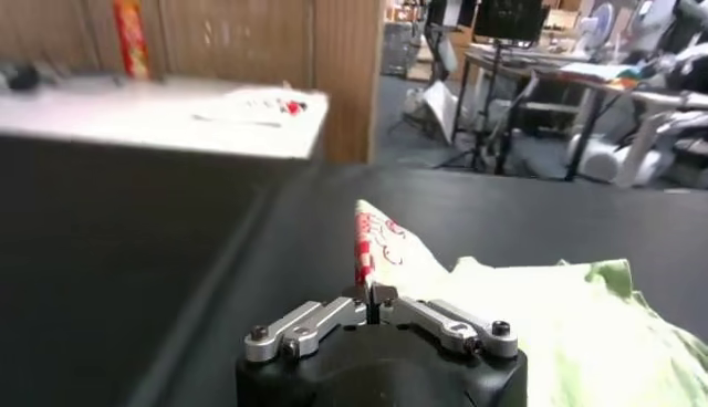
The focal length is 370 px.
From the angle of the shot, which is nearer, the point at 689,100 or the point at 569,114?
the point at 689,100

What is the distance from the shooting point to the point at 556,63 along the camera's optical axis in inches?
91.47

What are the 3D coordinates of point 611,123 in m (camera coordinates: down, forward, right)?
(-0.685, 3.031, 2.163)

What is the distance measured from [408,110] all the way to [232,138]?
3.345m

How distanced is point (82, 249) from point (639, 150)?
200.7 cm

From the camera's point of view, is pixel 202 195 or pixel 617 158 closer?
pixel 202 195

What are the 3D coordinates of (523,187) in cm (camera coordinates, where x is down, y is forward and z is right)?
(-2.7, 56.9, 26.6)

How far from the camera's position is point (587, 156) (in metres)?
2.608

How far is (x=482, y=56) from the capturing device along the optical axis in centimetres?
268.2

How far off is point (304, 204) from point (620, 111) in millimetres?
3583

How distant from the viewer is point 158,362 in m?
0.256

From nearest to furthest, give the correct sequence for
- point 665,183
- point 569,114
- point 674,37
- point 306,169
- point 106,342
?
1. point 106,342
2. point 306,169
3. point 674,37
4. point 665,183
5. point 569,114

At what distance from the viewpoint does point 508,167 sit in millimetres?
2829

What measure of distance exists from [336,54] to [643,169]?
247.6cm

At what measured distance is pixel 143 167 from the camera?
1.753 ft

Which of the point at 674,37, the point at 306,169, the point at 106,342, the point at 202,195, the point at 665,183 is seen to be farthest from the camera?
the point at 665,183

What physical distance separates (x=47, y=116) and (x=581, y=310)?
934 mm

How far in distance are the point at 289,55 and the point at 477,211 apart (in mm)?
1009

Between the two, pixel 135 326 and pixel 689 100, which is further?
pixel 689 100

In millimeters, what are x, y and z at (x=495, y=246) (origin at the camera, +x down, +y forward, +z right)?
(48, 423, 164)

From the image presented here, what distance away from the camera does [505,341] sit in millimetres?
155

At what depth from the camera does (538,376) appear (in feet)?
0.780

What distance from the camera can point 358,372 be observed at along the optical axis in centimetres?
14.0
